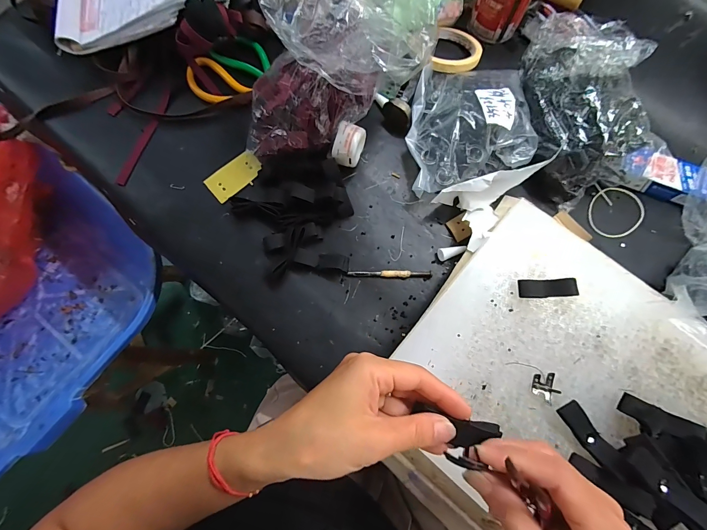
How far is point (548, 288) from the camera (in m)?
0.308
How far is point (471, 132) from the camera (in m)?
0.354
